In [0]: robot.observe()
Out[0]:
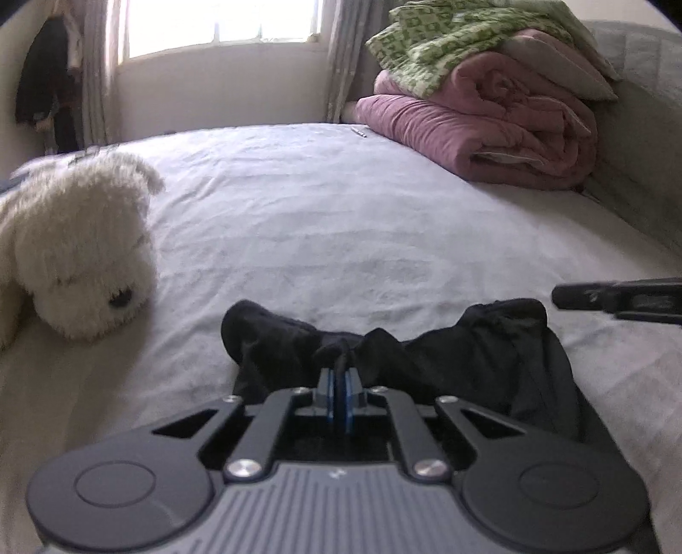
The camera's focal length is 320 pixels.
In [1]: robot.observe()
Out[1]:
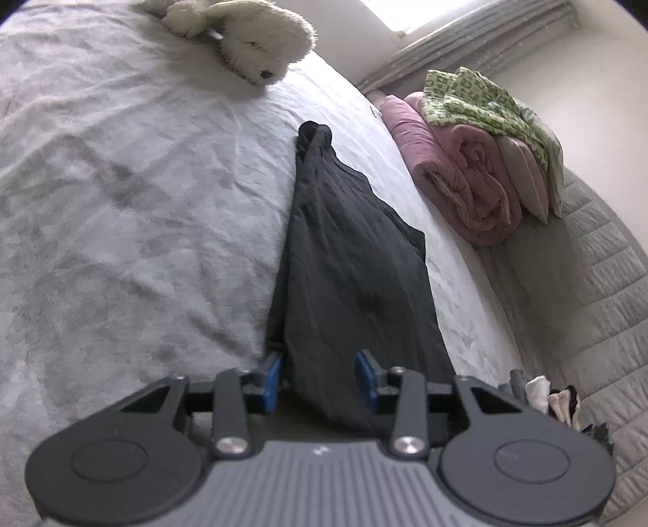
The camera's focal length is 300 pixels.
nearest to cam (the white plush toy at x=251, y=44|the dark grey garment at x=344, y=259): the dark grey garment
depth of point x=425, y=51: 160.6 centimetres
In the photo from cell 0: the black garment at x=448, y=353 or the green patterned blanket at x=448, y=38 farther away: the green patterned blanket
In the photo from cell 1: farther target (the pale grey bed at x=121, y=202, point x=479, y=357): point x=479, y=357
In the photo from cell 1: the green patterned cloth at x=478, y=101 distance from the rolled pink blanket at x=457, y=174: 37.1 centimetres
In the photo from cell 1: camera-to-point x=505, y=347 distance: 68.0 centimetres
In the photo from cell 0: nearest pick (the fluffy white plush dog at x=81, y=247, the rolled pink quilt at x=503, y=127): the fluffy white plush dog
